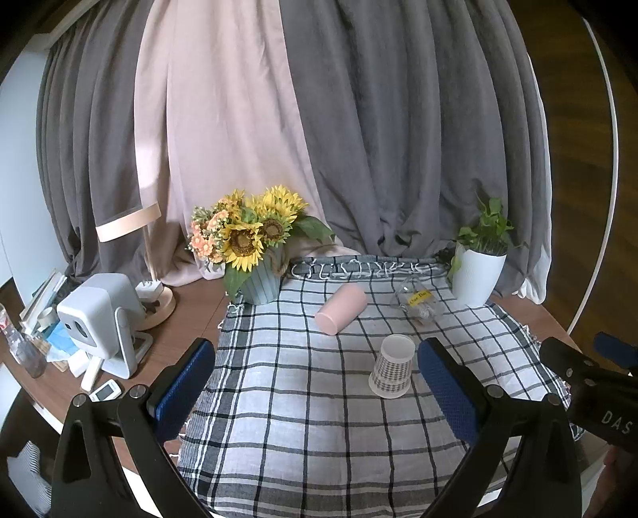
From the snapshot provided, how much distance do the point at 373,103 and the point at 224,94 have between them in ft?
1.215

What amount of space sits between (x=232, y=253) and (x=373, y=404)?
378 mm

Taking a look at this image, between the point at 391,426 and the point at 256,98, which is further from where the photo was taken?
the point at 256,98

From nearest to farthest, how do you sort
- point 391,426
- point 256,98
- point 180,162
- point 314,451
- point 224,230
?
point 314,451, point 391,426, point 224,230, point 256,98, point 180,162

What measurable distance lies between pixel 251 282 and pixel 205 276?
27.1cm

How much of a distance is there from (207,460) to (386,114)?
77.8 centimetres

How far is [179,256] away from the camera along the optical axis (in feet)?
2.424

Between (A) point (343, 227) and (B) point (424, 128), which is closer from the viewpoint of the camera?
(B) point (424, 128)

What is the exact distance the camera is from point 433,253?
70.0 centimetres

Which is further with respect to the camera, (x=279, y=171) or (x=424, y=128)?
(x=279, y=171)

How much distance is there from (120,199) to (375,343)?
844 millimetres

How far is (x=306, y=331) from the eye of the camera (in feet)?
1.686

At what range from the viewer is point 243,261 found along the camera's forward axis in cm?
46.0

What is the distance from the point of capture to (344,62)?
0.410 metres

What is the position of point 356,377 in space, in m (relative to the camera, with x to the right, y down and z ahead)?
(0.071, 0.190, 0.400)

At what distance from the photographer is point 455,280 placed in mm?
573

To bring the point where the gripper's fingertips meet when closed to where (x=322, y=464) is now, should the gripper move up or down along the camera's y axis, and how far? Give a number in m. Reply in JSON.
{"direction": "down", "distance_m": 0.233}

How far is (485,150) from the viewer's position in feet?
1.529

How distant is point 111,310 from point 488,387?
52.5cm

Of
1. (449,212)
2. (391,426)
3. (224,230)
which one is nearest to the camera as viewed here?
(391,426)

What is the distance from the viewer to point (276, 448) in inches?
11.16

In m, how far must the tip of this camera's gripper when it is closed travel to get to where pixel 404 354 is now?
0.254

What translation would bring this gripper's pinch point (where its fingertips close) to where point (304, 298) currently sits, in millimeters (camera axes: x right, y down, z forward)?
(-29, 38, 496)

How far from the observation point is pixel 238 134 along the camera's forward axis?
1.760 feet

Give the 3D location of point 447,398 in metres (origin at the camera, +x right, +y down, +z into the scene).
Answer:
(0.050, 0.049, 0.074)

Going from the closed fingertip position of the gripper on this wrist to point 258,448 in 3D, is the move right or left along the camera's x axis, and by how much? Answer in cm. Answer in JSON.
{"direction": "left", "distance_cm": 8.4}

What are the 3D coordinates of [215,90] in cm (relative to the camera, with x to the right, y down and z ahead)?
(-25.2, -45.4, 45.6)
